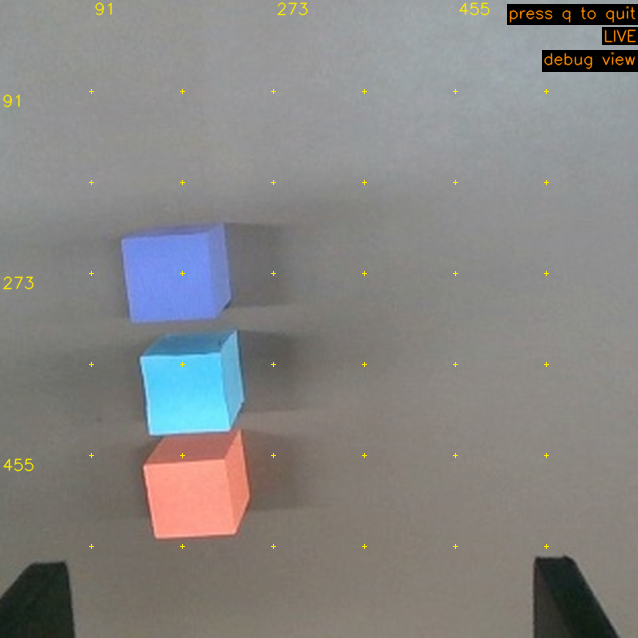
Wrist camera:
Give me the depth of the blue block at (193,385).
around 21.9 inches
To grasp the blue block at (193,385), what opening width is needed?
around 2.9 inches
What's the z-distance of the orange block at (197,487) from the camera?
around 22.7 inches
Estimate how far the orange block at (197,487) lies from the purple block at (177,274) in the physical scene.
around 6.3 inches
